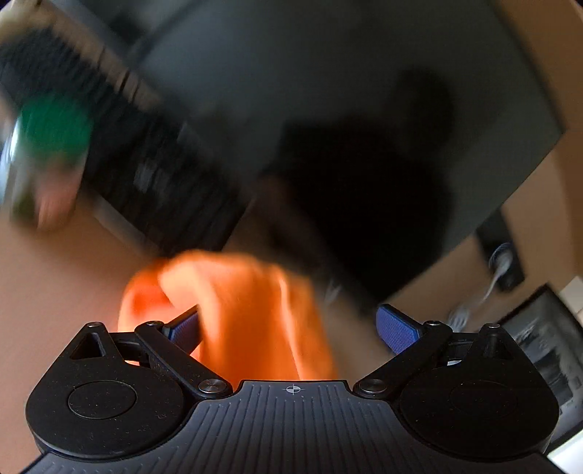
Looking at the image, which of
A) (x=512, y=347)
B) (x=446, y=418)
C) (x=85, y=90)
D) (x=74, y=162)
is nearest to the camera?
(x=446, y=418)

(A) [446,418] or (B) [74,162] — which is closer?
(A) [446,418]

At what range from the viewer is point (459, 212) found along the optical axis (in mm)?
265

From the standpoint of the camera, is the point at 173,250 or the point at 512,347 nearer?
the point at 512,347

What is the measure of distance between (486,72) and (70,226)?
1.442ft

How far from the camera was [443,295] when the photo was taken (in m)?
0.526

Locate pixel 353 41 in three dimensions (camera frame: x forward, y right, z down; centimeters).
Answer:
(20.3, 5.6, -18.3)

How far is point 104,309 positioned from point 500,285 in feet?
2.330

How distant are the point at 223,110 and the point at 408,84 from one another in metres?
0.183

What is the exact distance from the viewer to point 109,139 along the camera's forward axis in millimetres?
209

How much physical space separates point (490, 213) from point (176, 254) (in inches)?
13.81

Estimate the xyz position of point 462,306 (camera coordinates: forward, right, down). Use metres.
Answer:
(0.531, 0.397, 0.167)

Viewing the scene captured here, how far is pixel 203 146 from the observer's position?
0.853ft

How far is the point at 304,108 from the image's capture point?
236 mm

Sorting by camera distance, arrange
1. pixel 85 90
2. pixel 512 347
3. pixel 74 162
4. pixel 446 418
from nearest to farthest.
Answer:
pixel 446 418
pixel 512 347
pixel 74 162
pixel 85 90

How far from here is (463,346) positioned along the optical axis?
8.0cm

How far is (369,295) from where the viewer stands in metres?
0.312

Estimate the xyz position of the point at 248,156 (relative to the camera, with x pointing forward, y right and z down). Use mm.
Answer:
(260, -45, -78)

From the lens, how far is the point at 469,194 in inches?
10.06

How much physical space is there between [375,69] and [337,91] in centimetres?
4.5

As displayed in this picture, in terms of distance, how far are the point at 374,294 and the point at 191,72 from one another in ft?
1.054

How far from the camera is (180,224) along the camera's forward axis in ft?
0.827

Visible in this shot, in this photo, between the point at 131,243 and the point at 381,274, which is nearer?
the point at 131,243
